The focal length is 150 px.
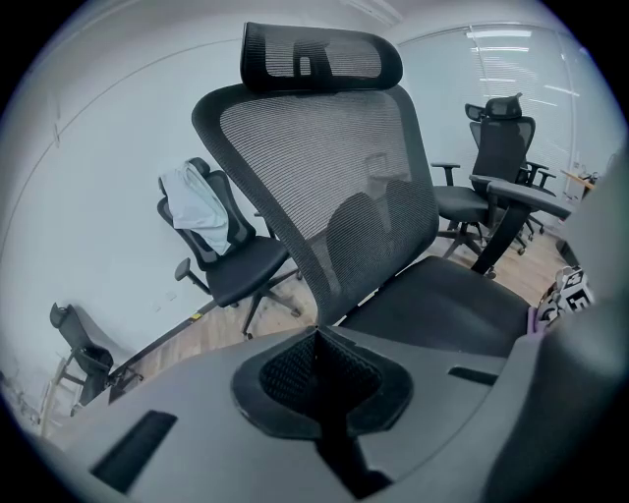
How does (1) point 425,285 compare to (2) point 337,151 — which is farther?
(1) point 425,285

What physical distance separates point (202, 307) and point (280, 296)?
0.81 metres

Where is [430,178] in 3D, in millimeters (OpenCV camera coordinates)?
(325, -210, 325)

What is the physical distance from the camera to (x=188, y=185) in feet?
2.35

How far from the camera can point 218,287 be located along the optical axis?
713 mm

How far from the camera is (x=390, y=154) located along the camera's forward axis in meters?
0.27

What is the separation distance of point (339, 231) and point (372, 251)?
10.0 cm

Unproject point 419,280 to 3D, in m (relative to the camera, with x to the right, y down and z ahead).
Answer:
(0.331, 0.085, 0.410)

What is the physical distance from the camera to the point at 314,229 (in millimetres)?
248

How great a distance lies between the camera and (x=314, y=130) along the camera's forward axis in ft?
0.70

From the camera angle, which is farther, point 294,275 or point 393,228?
point 294,275

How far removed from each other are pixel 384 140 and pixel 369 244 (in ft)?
0.77

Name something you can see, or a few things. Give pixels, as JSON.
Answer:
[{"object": "mesh backrest", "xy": [323, 187]}]

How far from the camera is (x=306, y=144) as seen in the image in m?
0.22

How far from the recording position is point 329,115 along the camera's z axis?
216mm

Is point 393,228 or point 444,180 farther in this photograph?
point 444,180

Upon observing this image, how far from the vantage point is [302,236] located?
9.48 inches

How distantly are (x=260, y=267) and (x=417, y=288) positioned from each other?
0.70 metres
